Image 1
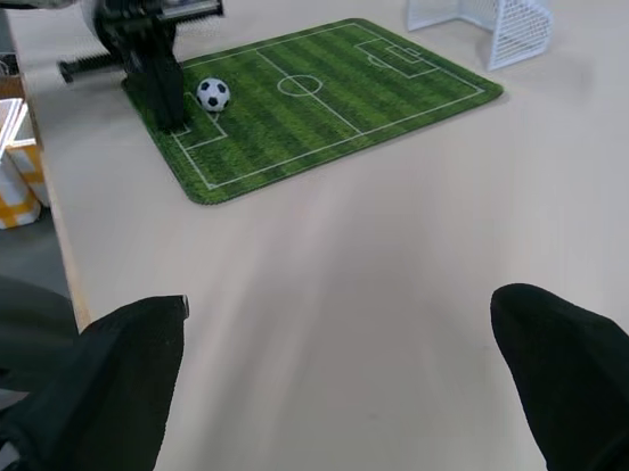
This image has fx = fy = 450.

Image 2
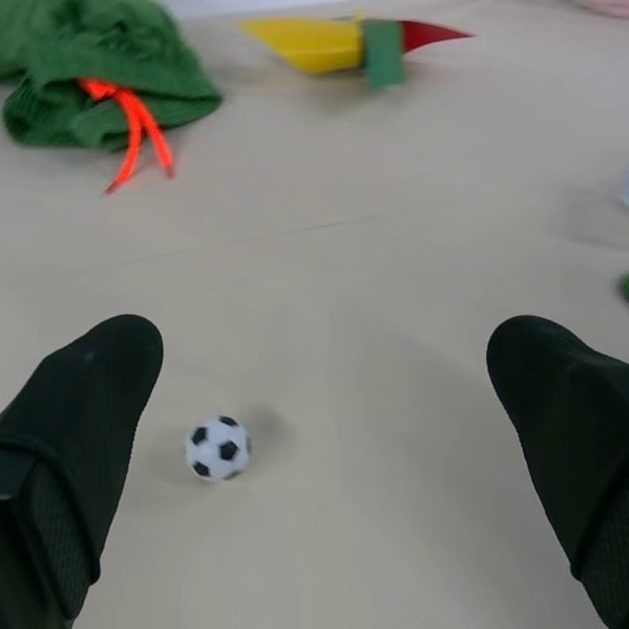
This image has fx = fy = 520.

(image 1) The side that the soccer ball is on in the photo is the left.
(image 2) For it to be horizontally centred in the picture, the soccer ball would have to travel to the right.
